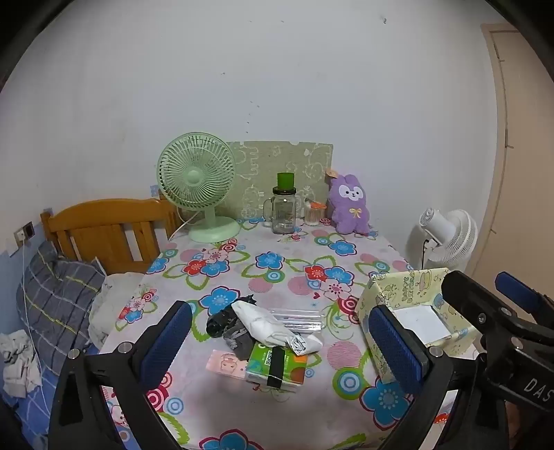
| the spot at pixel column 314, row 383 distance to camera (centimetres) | 25.1 |
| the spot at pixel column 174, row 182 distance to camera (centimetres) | 48.2 |
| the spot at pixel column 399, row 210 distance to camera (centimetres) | 81.8 |
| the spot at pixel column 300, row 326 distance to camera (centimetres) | 32.9 |
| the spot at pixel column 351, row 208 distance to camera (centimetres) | 66.0 |
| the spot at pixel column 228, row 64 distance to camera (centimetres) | 51.5 |
